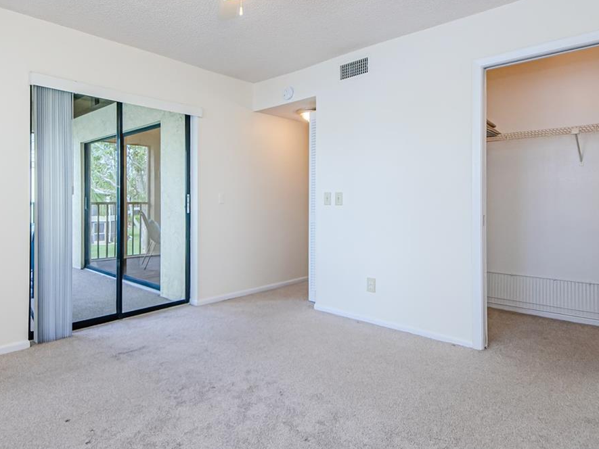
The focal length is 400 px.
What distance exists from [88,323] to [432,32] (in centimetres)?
363

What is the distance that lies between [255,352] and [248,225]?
6.32 ft

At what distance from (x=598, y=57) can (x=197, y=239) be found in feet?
12.7

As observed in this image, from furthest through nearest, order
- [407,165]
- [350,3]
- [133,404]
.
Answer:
[407,165] → [350,3] → [133,404]

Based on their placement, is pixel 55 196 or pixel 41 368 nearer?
pixel 41 368

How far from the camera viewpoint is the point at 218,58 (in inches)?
144

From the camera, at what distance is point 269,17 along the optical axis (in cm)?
288

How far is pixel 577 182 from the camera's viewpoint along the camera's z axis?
3.92 m

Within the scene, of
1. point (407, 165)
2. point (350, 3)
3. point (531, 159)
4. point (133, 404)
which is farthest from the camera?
point (531, 159)

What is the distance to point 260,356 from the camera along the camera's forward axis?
2765 mm

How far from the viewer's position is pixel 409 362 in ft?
9.18

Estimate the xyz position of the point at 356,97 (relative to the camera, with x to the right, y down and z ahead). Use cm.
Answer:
(46, -114, 368)

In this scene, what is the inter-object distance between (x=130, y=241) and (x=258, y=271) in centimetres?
154

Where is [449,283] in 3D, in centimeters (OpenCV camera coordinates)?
(108, 45, 322)

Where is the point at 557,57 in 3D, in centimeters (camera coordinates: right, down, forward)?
(224, -150, 395)

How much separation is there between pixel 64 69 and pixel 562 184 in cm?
436

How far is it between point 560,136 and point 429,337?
7.28 ft

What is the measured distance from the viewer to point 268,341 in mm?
3049

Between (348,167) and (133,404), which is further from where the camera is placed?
(348,167)

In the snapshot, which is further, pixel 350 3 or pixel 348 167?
pixel 348 167

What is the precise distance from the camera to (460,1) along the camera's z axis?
9.33 feet

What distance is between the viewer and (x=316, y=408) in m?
2.10

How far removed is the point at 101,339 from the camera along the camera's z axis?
2929mm
